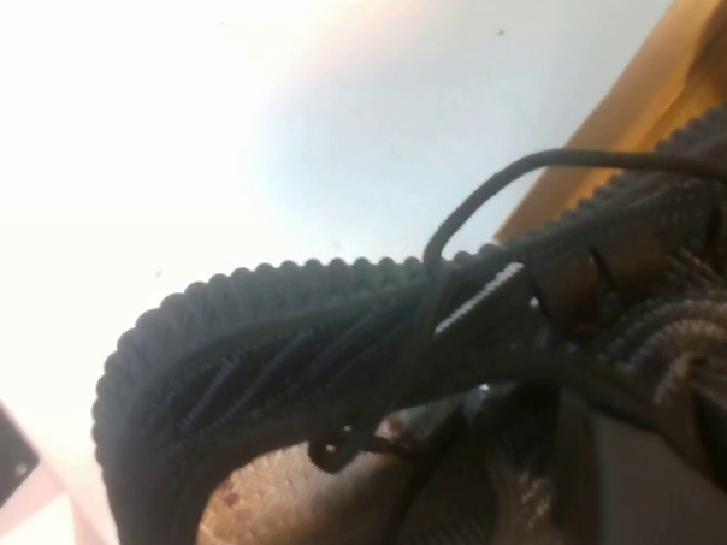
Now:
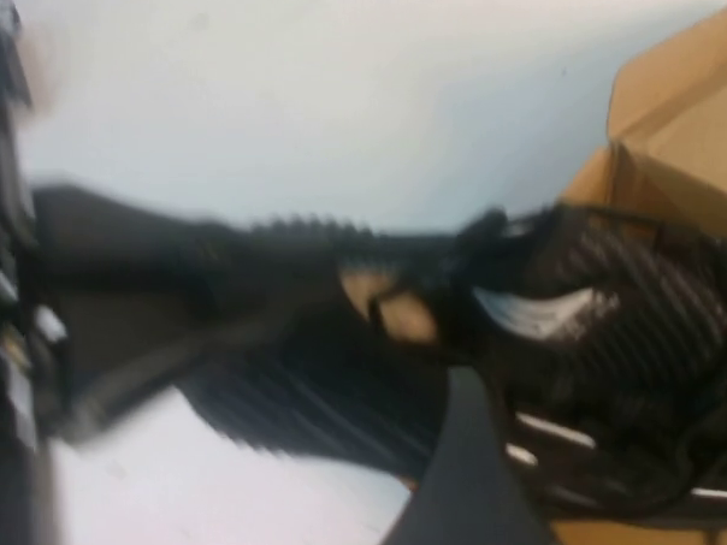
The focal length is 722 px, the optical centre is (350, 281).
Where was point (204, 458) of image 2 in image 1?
[252, 265]
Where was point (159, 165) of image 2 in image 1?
out of view
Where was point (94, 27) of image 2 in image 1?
out of view
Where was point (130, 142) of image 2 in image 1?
out of view
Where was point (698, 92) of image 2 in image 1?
out of view
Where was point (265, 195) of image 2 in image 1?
out of view
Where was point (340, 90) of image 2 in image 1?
out of view
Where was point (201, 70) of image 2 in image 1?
out of view
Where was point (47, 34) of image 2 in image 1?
out of view
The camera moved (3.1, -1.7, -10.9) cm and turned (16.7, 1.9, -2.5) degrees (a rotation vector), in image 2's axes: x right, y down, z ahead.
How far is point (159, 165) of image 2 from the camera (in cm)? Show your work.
Match in image 1: out of view, so can't triangulate
Estimated depth ≈ 64.1 cm
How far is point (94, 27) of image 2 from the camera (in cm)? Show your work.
Match in image 1: out of view, so can't triangulate
Estimated depth ≈ 73.6 cm
